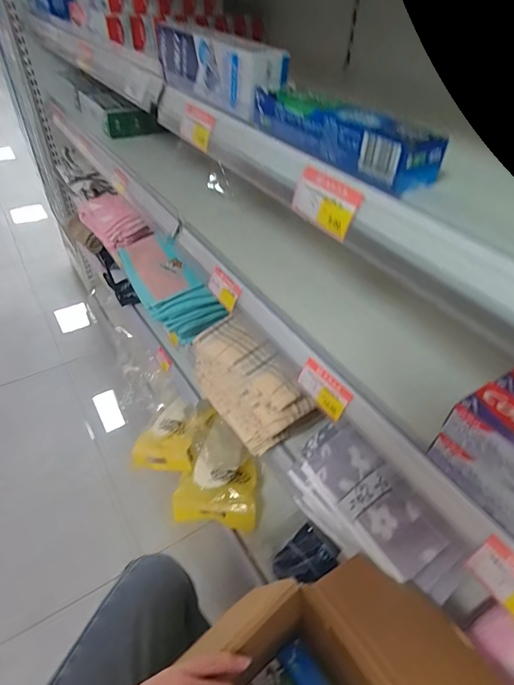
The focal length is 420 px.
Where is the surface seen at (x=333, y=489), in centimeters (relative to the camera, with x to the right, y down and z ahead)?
(9.1, 17.6, 49.7)

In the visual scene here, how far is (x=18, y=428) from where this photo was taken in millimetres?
1571

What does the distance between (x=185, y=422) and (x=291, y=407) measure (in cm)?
57.1

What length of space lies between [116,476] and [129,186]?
81.1 cm

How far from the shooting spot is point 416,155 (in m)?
0.283

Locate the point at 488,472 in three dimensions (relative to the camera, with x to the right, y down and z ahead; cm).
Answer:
(17.8, 10.0, 32.0)

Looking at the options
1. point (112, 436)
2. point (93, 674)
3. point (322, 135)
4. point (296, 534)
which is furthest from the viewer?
point (112, 436)

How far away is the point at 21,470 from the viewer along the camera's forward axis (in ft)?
4.807

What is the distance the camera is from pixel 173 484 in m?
1.094

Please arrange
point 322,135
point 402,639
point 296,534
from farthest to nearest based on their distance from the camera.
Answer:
point 296,534 > point 402,639 > point 322,135

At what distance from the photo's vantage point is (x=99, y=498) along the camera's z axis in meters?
1.232

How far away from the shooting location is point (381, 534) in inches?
17.70

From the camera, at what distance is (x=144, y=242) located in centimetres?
79.9

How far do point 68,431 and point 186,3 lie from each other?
1.409m

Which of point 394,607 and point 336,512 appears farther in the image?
point 336,512

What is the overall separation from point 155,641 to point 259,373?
352mm

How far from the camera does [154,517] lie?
113.5 centimetres

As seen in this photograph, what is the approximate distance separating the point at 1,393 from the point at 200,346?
1.235 meters

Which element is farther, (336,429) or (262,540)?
(262,540)

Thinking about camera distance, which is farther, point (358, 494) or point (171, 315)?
point (171, 315)

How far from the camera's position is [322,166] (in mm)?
342

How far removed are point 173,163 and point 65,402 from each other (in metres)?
1.092

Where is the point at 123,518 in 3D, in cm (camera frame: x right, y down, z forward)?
(-38.4, 50.7, 119.1)
